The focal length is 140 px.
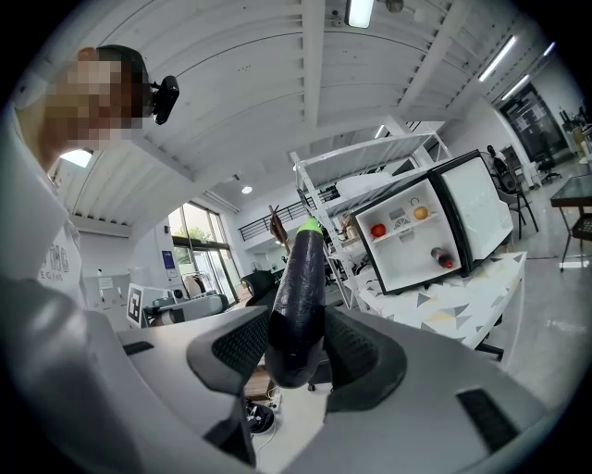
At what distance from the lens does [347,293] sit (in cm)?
149.8

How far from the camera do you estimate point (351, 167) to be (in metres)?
1.451

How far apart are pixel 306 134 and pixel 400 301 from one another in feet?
6.898

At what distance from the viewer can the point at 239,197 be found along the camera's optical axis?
6137 millimetres

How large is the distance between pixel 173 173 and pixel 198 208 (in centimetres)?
418.1

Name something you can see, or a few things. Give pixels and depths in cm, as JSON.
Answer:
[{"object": "eggplant", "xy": [299, 301], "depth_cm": 10.2}]

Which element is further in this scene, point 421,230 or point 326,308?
point 421,230

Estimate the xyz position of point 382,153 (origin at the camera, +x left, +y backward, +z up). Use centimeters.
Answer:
(-100.3, -133.9, 97.9)

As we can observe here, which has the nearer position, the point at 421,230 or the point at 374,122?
the point at 421,230

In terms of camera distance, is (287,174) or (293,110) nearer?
(293,110)

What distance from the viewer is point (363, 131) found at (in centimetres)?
395.2

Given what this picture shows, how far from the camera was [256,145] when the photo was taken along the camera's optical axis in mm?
1668

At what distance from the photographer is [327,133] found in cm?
171.5

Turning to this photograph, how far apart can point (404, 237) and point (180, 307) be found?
3.133 ft

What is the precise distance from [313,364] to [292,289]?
6.3 cm

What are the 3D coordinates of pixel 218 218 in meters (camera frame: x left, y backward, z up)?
(3.635, -6.015, 0.843)

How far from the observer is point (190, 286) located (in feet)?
8.903

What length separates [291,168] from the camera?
5.583 meters
